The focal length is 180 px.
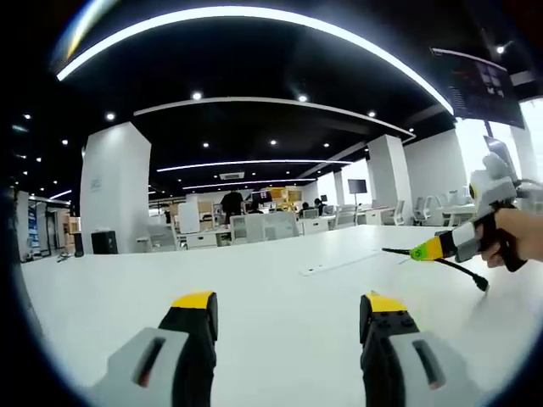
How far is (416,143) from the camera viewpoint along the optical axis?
406.5 cm

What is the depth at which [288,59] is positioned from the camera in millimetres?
1855

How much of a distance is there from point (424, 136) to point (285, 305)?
18.872ft

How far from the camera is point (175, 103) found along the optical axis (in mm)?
1964

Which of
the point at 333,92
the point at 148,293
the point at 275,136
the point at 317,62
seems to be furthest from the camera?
the point at 275,136

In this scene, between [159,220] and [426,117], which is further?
[426,117]

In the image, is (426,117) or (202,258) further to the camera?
(426,117)

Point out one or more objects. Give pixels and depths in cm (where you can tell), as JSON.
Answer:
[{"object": "table", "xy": [119, 298]}, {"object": "port strip", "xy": [339, 262], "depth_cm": 46.2}]

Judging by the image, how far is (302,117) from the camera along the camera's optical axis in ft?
11.357

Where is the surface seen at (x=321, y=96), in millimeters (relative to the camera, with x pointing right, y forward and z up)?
(666, 2768, 2078)

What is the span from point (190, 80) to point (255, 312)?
2998 mm

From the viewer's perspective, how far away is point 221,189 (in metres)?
5.488

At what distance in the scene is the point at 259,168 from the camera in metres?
5.386

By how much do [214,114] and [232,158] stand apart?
2.259 meters

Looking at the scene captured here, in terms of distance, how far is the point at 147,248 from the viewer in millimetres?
2034

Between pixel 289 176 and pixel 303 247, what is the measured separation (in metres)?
5.243

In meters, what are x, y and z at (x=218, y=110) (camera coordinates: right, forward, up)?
(-1.276, 2.844, 1.868)

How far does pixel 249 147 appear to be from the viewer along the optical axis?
4.621 m
